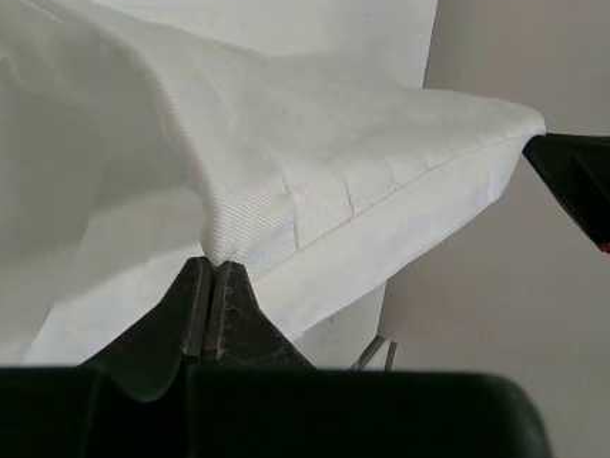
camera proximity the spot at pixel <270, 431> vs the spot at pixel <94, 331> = the spot at pixel <270, 431>
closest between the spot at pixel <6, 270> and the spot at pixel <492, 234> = the spot at pixel <6, 270>
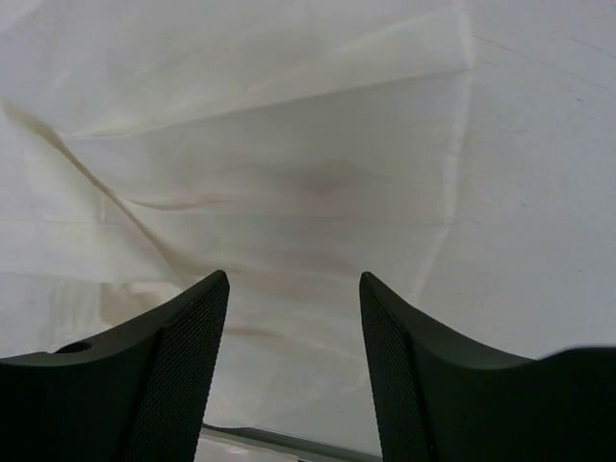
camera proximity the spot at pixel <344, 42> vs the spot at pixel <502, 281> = the spot at pixel <344, 42>
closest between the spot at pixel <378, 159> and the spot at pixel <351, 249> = the spot at pixel <378, 159>
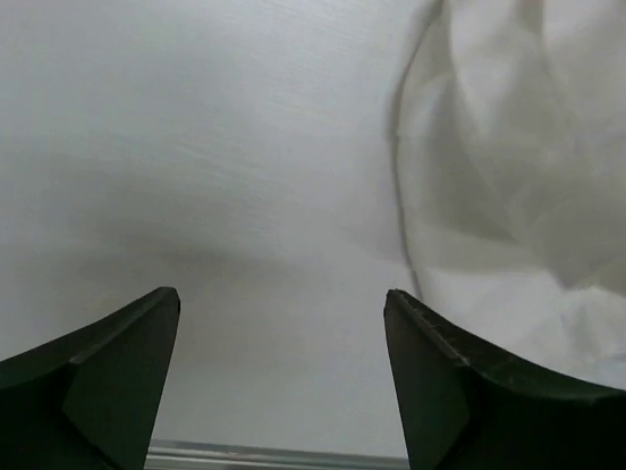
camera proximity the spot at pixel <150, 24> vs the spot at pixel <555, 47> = the spot at pixel <150, 24>
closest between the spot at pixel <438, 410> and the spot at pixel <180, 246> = the spot at pixel <438, 410>
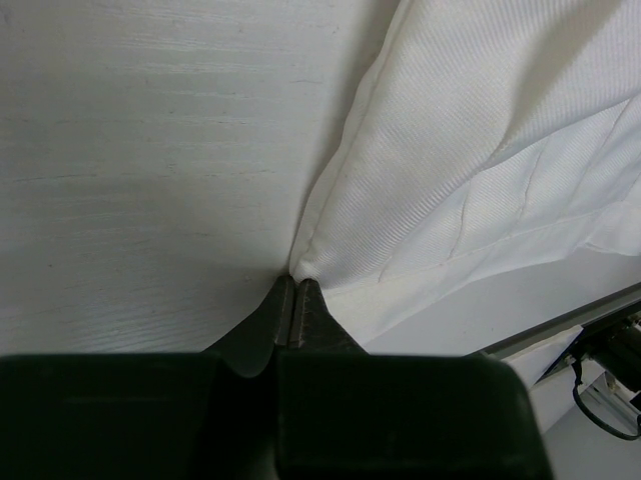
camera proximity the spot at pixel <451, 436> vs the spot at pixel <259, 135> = the spot at pixel <451, 436>
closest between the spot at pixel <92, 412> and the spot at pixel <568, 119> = the spot at pixel <92, 412>
